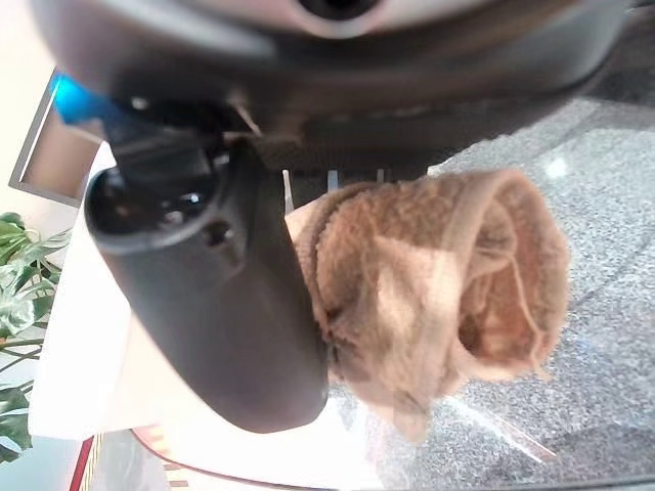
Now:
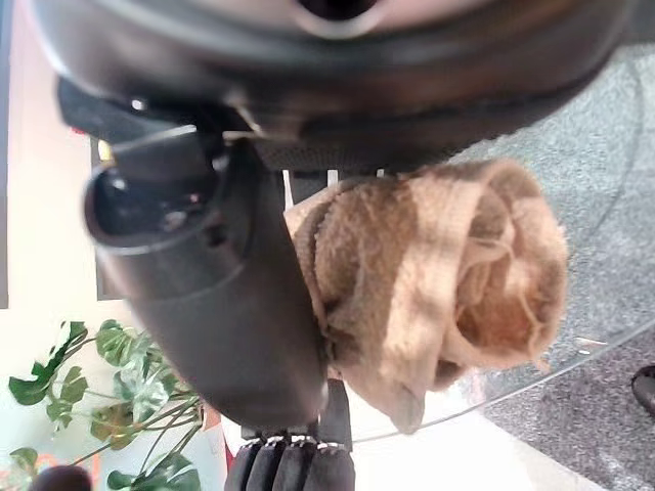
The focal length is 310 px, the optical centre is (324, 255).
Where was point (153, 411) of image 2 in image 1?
[9, 331]
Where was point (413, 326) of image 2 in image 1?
moved
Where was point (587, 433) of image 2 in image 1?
out of view
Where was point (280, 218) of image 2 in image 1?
on the gripper
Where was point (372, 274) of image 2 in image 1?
moved
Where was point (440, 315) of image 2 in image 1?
moved
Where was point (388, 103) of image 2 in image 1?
on the gripper
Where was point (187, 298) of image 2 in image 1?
on the gripper
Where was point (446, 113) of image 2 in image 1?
on the gripper
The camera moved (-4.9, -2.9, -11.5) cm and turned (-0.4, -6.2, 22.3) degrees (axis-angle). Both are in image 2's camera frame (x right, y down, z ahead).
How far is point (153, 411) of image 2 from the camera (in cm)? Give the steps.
Match in image 1: (9, 331)
Lens distortion: small
With the camera's turn undone = (9, 331) rotated by (0.4, 6.2, -22.3) degrees = (116, 420)
Disparity in x = 116 - 153 = -37 px
Pixels from centre = 116 - 324 = -208 px
Depth = (focal length × move right - pixels from centre × move ahead) / disparity = (310 × (-4.9) - (-208) × (-11.5)) / (-37) = (-1519 - 2392) / (-37) = -3911 / (-37) = 105.7 cm
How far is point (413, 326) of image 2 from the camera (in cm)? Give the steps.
Match in image 1: it moved, so can't triangulate
Estimated depth ≈ 7.2 cm
